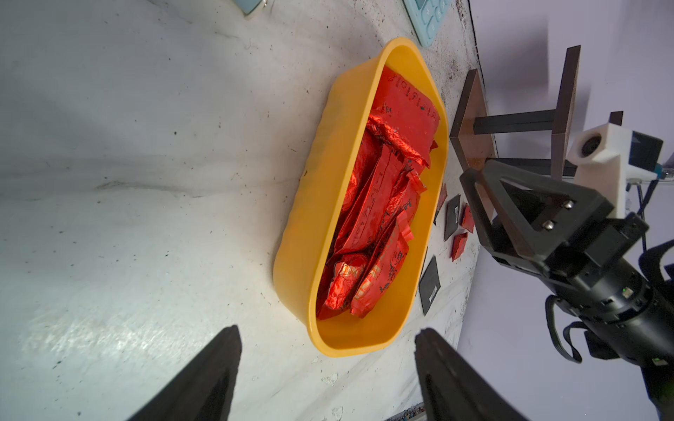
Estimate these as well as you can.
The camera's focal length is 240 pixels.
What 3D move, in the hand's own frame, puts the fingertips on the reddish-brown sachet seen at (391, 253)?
62 mm to the right, 62 mm down, 136 mm forward
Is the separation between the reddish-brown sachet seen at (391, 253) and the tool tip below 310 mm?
yes
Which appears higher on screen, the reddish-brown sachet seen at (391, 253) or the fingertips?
the reddish-brown sachet seen at (391, 253)
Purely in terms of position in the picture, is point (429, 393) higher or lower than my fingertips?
lower
